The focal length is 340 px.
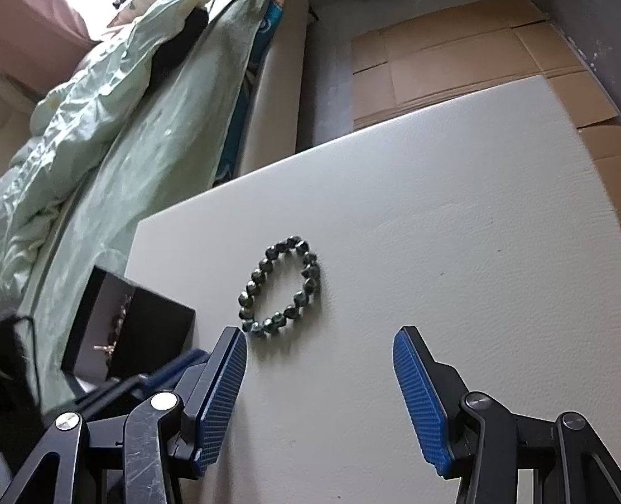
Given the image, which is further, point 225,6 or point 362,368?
point 225,6

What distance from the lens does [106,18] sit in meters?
1.460

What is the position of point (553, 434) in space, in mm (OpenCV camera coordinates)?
(59, 45, 60)

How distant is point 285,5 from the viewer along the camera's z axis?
0.974 metres

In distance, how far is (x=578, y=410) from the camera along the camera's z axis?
10.4cm

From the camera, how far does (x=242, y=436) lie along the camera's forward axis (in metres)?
0.195

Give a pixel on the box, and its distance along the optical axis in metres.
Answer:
[145,321], 0.228 metres

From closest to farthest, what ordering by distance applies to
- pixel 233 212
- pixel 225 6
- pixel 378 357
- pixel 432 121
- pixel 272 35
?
pixel 378 357
pixel 432 121
pixel 233 212
pixel 225 6
pixel 272 35

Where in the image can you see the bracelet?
[311, 277]

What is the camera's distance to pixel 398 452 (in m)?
0.145

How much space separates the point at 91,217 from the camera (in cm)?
50.6

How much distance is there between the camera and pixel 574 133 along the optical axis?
149 millimetres

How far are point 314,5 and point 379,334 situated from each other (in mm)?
1665

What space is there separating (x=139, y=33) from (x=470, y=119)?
2.478ft

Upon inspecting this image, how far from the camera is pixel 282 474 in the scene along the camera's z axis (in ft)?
0.560

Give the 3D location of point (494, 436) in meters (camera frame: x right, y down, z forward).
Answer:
(0.040, 0.041, 0.060)

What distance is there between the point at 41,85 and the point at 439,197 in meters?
2.492

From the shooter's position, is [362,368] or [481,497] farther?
[362,368]

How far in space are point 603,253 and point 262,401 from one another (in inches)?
8.25
